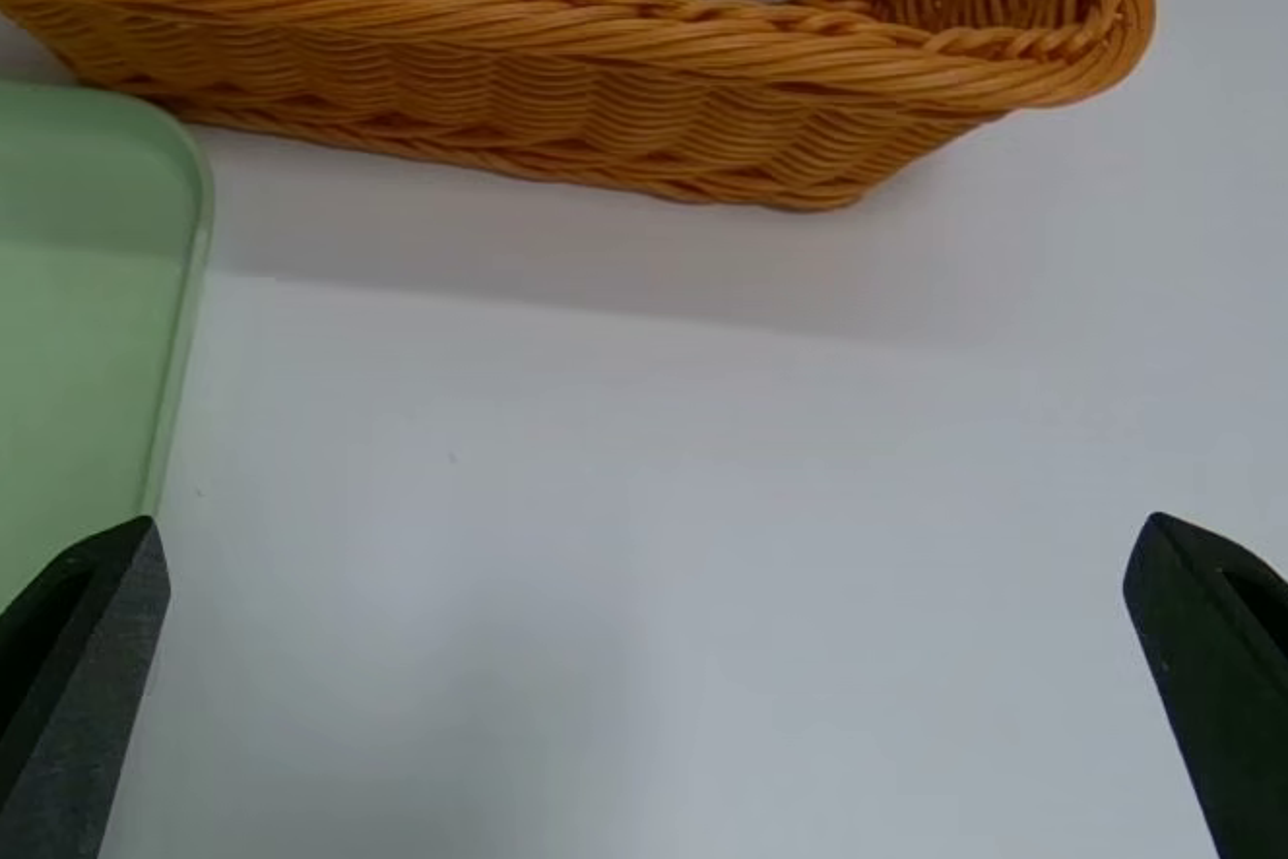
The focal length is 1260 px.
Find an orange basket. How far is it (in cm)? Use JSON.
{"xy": [260, 14], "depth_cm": 26.4}
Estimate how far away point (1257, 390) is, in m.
0.351
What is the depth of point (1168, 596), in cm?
11.0
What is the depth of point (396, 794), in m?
0.285
